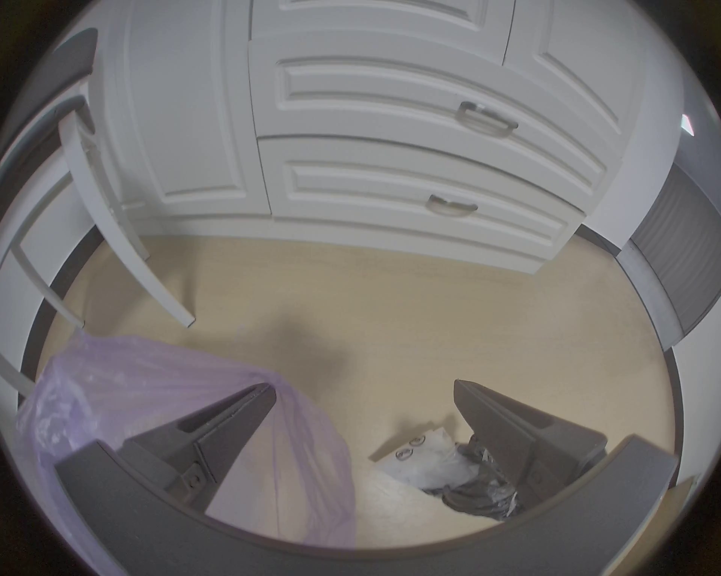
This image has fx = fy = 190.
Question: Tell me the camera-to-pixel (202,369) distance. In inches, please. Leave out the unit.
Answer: 10.7

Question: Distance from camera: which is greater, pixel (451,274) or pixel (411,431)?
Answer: pixel (451,274)

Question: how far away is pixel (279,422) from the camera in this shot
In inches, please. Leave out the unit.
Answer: 9.7

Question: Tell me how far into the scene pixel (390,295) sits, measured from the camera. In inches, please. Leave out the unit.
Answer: 16.3

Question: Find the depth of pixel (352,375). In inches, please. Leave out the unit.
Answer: 12.0

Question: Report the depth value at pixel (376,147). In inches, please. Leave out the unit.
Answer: 11.6

